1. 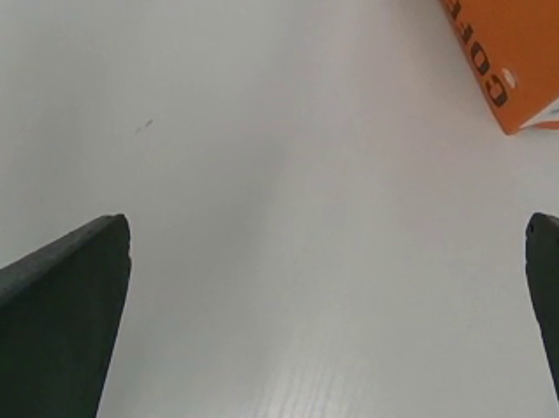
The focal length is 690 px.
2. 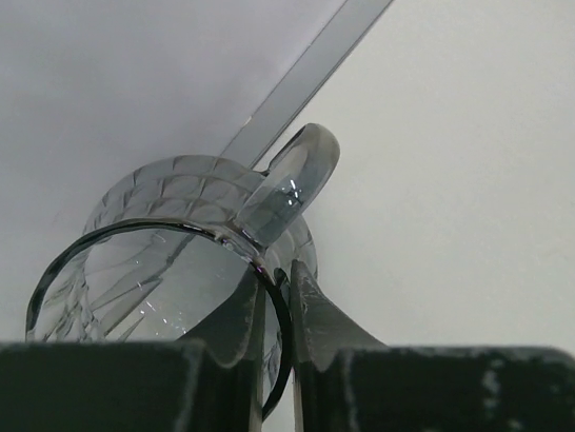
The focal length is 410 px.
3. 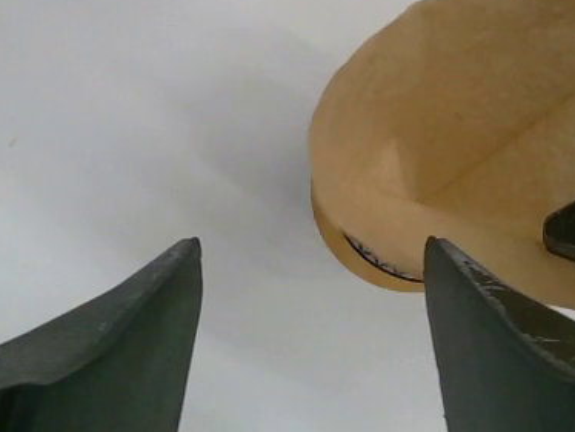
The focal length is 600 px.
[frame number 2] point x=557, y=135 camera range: 0.14 m
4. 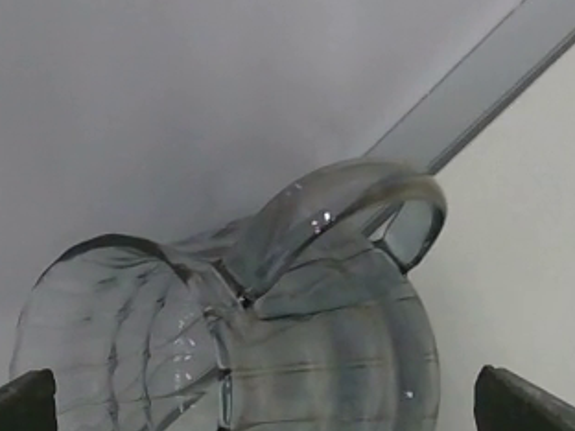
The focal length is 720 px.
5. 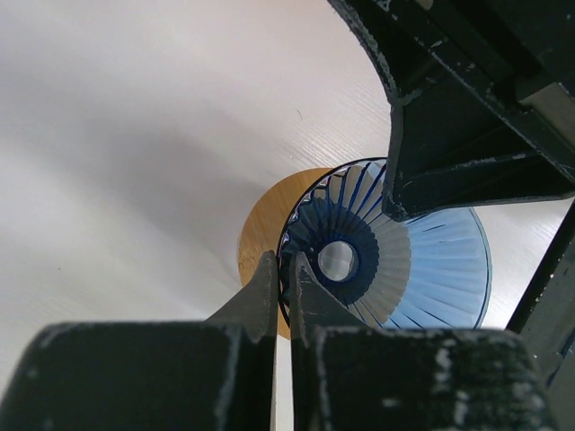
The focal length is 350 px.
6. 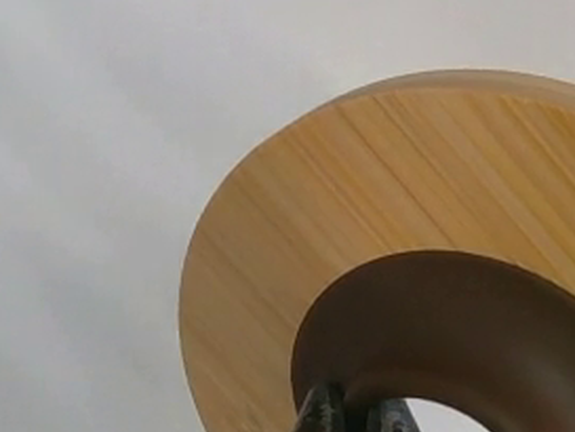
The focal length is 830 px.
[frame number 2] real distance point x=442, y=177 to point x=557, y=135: 0.04 m
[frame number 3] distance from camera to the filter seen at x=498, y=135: 0.21 m
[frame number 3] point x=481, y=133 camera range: 0.20 m
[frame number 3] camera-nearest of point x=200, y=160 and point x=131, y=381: point x=131, y=381
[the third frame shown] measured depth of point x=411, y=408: 0.45 m
